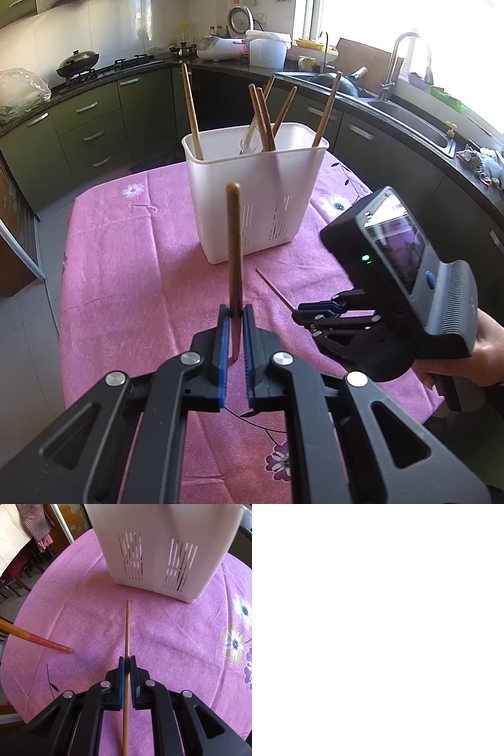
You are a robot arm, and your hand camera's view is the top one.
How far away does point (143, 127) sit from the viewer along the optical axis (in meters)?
1.422

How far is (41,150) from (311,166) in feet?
5.369

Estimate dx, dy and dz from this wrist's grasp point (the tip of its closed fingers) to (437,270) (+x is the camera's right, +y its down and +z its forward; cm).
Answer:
(14.3, -2.4, 0.3)

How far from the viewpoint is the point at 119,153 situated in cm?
143.6

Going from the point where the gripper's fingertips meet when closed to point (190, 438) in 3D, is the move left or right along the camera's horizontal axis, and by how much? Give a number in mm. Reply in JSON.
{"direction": "left", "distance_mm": 47}

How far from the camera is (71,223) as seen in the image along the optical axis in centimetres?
33.4

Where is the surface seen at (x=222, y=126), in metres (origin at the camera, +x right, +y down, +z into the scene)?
(-0.158, -0.723, 1.232)

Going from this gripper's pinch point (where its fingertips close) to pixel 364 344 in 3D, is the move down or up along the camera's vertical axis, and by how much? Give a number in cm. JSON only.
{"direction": "down", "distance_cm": 2.5}

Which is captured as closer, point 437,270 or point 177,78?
point 437,270

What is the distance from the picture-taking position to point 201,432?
18.5cm

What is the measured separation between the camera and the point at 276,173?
0.730ft

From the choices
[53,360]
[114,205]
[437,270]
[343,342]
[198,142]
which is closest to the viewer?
[437,270]

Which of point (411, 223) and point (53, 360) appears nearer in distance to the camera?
point (411, 223)

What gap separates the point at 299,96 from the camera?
0.771m

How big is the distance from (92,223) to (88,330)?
19.5cm

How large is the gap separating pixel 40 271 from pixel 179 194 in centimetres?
120.5

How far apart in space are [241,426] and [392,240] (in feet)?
0.704

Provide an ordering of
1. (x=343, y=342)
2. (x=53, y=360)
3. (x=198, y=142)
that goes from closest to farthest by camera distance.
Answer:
(x=343, y=342) → (x=198, y=142) → (x=53, y=360)

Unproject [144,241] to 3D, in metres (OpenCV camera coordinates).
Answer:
(-0.157, -0.015, 0.324)

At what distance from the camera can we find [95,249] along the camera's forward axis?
1.006 ft

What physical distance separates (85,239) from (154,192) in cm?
14.8

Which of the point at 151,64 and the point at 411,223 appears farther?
the point at 151,64

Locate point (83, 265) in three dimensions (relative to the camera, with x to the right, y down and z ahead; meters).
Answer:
(-0.246, 0.020, 0.286)

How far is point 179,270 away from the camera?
0.300 metres

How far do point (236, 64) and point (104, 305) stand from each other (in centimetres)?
131.0

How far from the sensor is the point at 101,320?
243 mm

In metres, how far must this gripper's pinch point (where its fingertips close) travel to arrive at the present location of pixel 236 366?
0.135
